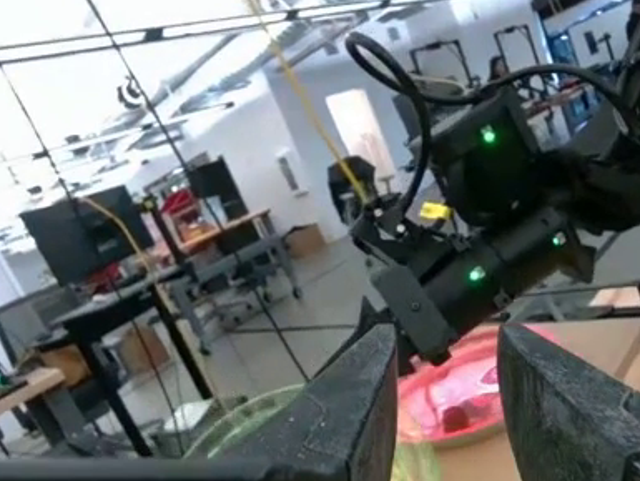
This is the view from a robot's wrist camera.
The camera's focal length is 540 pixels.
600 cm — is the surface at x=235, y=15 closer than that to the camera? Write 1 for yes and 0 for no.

1

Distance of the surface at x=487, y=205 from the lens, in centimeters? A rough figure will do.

34 cm

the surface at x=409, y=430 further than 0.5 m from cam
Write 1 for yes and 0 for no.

0

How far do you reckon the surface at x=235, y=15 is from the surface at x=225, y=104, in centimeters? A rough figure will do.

126 cm

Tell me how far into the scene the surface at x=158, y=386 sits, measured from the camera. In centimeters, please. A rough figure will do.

346 cm

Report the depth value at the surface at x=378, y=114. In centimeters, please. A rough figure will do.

557 cm

